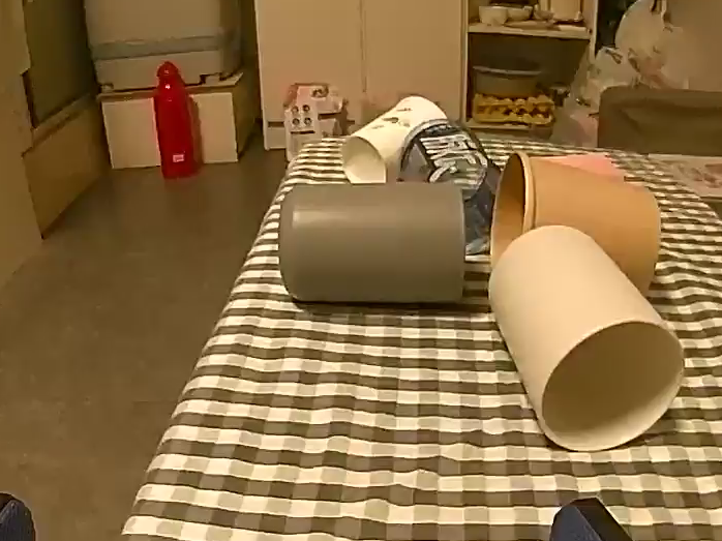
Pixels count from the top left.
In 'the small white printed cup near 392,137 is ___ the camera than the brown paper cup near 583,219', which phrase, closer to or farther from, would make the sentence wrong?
Closer to.
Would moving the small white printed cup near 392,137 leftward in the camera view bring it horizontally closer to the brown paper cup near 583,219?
No.
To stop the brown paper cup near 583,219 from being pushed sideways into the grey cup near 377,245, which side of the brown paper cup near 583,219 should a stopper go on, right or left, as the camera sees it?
Left.
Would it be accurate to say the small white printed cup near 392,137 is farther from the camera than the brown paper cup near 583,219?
Yes.
